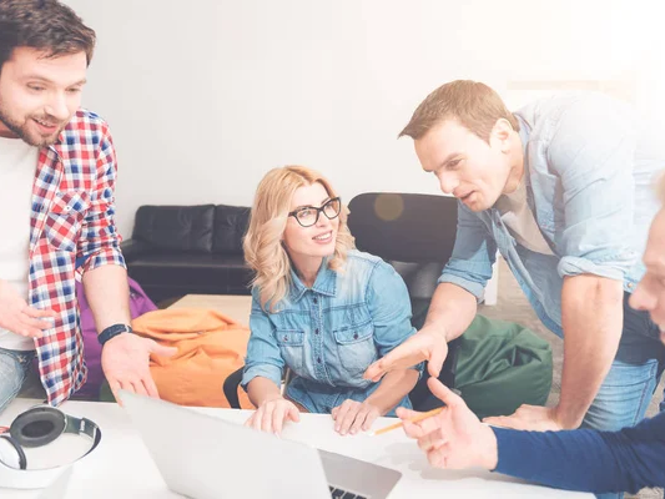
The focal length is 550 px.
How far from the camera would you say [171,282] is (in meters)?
3.86

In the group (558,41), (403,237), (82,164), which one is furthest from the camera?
(558,41)

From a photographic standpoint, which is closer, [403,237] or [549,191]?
[549,191]

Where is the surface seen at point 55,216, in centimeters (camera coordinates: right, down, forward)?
(-65, -8, 128)

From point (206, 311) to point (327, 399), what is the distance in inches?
32.8

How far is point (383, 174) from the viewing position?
3856mm

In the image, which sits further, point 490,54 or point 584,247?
point 490,54

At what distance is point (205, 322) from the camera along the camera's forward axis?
6.92ft

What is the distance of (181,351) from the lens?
6.46 feet

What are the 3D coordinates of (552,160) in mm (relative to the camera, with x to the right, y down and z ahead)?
(449, -182, 1128)

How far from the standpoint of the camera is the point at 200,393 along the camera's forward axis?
190 cm

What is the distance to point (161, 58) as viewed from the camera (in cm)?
401

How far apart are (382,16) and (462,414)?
3.47 meters

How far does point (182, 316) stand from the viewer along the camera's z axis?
2.11 metres

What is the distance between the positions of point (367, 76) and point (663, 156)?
2900 mm

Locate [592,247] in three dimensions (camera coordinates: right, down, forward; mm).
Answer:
(502, -4, 1067)

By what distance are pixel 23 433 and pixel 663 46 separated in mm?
3959

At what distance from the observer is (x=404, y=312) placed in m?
1.48

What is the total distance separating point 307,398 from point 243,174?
2805 mm

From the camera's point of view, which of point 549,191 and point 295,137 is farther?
point 295,137

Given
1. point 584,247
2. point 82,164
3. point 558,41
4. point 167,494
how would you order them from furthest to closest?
point 558,41 > point 82,164 > point 584,247 > point 167,494

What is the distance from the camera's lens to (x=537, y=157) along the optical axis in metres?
1.16

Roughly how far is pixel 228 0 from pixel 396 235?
9.56 ft
